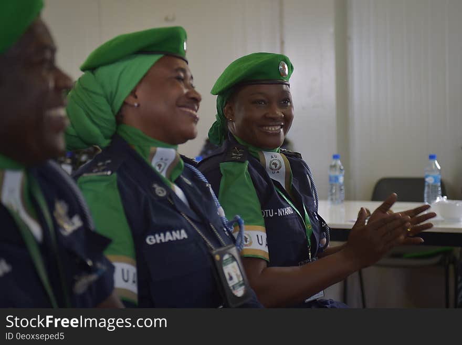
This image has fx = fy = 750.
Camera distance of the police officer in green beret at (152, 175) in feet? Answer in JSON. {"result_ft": 5.2}
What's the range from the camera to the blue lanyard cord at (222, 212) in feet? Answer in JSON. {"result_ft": 5.8}
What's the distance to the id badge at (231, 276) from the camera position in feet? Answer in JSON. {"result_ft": 5.2}
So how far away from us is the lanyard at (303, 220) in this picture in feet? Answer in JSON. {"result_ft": 6.9}
